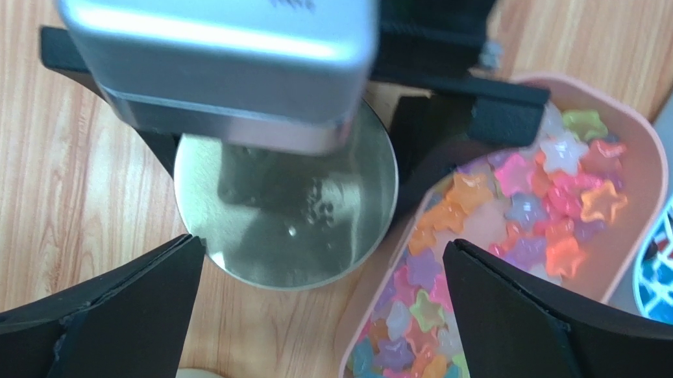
true distance the spot at 388,307 to the lid at 302,223 (millimeters): 89
farther one between the spot at 302,321 and the lid at 302,223: spot at 302,321
the spot at 388,307 depth value (millimeters): 217
the spot at 656,307 depth estimate (millimeters): 229
